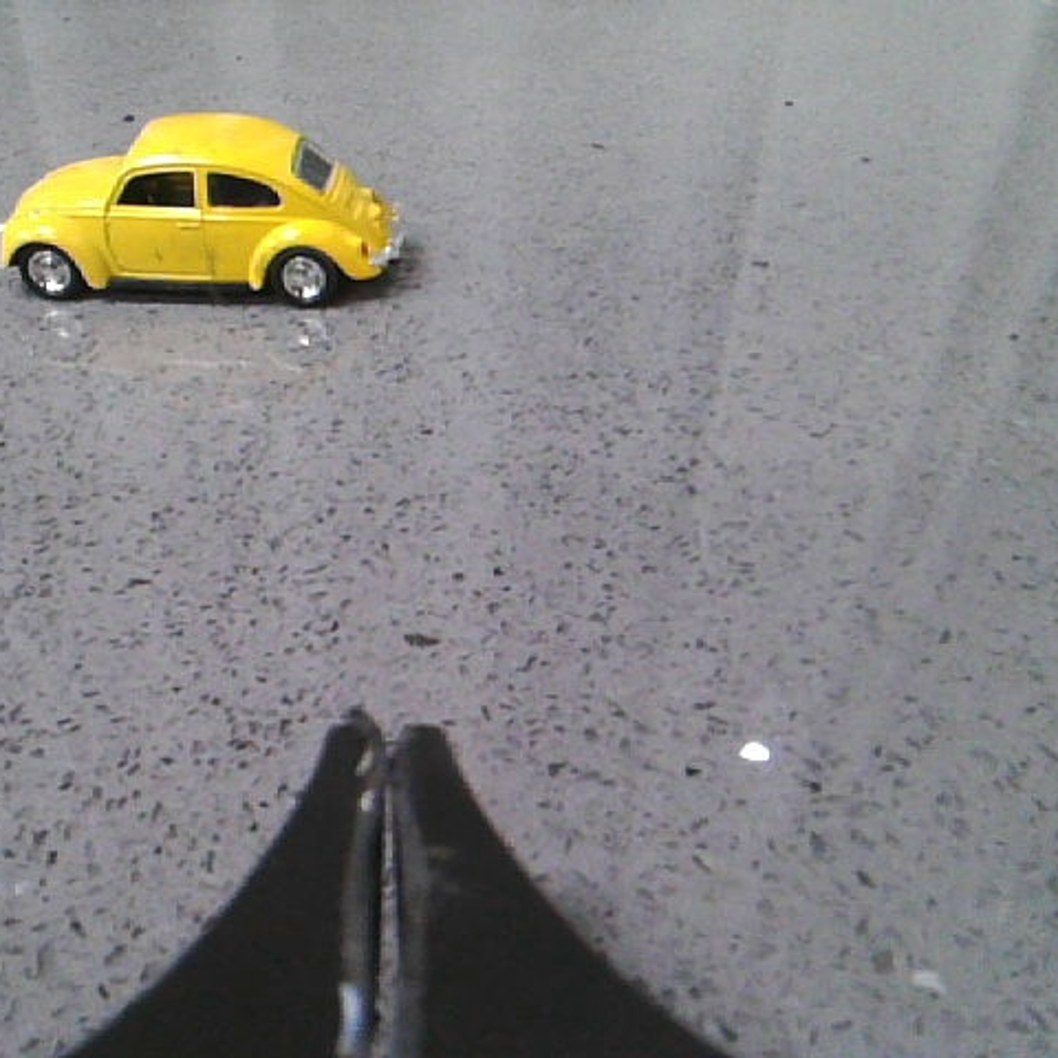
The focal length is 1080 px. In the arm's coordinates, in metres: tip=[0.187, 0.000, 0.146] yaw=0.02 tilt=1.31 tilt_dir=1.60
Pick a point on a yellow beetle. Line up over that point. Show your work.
Yellow beetle: at (214, 197)
Going straight down, the gripper lands at: (402, 998)
Error right in the picture ~ -0.041 m
Error up in the picture ~ 0.202 m
Picture right, in the arm's axes = (cos(yaw), sin(yaw)) = (cos(0.02), sin(0.02)) = (1.000, 0.020)
Picture up, in the arm's axes = (-sin(yaw), cos(yaw)) = (-0.020, 1.000)
Move = error right * picture right + error up * picture up = -0.041 * (1.000, 0.020) + 0.202 * (-0.020, 1.000) = (-0.045, 0.201) m
New position = tip + move = (0.187, 0.000) + (-0.045, 0.201) = (0.142, 0.201) m
Distance to move = sqrt((-0.045)**2 + 0.201**2) = 0.206 m
Already lined up (within 0.02 m)? 0.206 >= 0.02, so no
